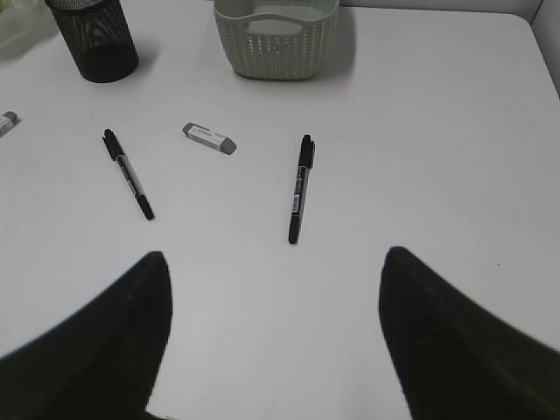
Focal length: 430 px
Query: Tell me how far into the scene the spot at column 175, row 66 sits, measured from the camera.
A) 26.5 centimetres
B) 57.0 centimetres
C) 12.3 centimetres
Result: B
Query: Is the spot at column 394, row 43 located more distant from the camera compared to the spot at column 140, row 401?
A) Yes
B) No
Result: A
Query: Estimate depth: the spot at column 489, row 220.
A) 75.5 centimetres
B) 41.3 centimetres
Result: B
